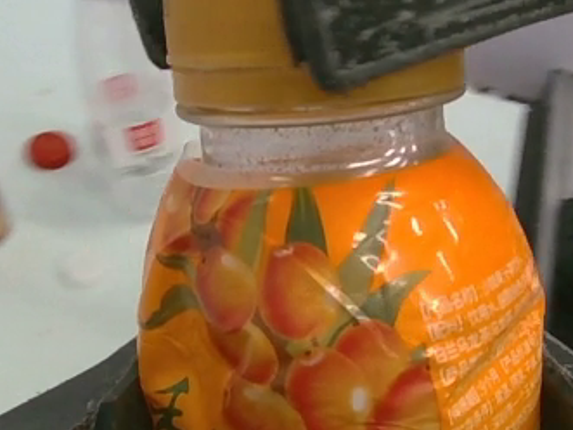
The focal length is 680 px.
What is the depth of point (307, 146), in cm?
8.6
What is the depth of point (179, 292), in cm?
9.1
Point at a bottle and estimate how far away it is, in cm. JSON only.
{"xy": [343, 311], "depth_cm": 8.2}
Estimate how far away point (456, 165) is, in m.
0.097
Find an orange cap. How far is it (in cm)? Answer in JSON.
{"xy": [236, 68], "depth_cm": 8.4}
